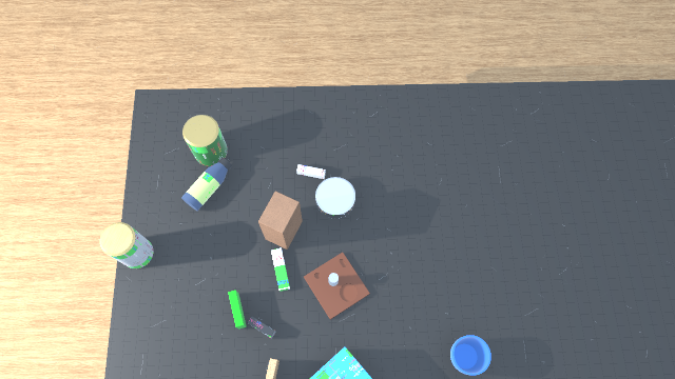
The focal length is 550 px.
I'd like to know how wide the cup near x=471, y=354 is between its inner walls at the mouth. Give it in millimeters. About 66 mm
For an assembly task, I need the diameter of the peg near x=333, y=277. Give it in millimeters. About 20 mm
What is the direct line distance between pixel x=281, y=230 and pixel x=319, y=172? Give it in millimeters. About 209 mm
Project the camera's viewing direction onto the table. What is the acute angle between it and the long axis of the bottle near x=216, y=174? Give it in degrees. About 34°
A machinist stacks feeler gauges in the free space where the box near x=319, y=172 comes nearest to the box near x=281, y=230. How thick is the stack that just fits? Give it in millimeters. About 93 mm
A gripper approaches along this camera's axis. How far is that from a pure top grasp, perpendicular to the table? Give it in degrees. About 20°
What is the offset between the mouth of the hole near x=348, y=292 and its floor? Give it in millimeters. About 4 mm
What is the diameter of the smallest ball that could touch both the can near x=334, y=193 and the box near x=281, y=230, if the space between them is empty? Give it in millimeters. About 43 mm
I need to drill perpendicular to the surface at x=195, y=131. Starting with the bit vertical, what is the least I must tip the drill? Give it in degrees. About 0°
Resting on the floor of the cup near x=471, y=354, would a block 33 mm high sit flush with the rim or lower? Yes
